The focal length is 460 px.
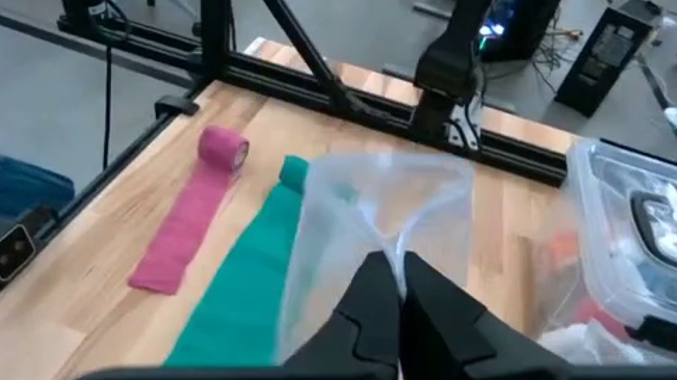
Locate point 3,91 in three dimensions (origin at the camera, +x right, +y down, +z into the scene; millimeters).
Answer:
(-1280, -375, 1757)

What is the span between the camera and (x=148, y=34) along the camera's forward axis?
0.82 meters

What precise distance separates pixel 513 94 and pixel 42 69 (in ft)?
7.48

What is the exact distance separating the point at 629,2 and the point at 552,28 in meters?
0.99

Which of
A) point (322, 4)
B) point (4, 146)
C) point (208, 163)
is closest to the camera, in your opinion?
point (208, 163)

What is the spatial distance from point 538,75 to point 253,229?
106.05 inches

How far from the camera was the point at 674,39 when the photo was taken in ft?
11.90

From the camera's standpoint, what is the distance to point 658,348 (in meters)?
0.36

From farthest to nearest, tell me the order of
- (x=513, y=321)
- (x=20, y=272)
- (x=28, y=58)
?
(x=28, y=58)
(x=513, y=321)
(x=20, y=272)

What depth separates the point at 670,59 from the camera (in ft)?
11.03

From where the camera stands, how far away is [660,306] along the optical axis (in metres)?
0.36

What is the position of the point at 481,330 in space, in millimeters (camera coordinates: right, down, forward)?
(21, 21, 66)

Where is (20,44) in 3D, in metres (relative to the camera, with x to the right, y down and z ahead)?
(-1.387, -0.636, 2.008)

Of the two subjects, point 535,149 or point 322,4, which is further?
point 322,4

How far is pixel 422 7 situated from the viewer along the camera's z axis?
3.25m

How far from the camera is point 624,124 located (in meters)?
2.49

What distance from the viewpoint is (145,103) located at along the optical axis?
1856 mm

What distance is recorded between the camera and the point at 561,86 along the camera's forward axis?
2511mm

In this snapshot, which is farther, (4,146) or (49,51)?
(49,51)

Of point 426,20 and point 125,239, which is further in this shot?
point 426,20

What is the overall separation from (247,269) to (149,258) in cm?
10.5

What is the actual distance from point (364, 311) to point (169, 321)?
1.383 ft
